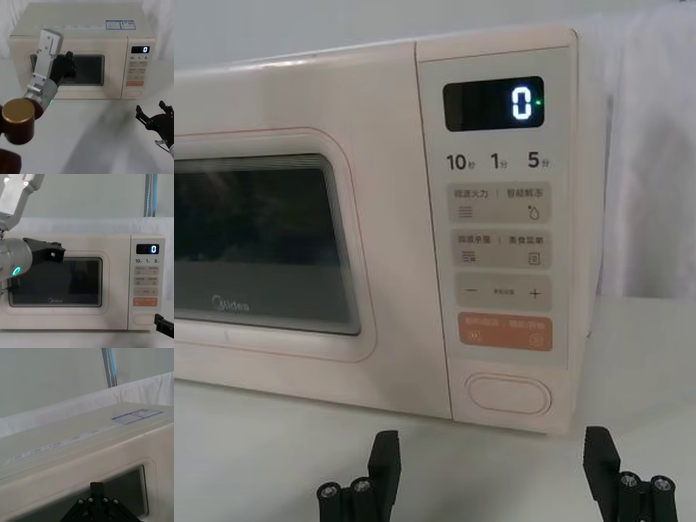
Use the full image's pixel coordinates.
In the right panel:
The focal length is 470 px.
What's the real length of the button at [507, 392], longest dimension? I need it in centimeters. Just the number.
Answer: 5.6
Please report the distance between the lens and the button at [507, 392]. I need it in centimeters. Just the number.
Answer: 30.5
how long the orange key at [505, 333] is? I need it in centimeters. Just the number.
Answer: 5.8
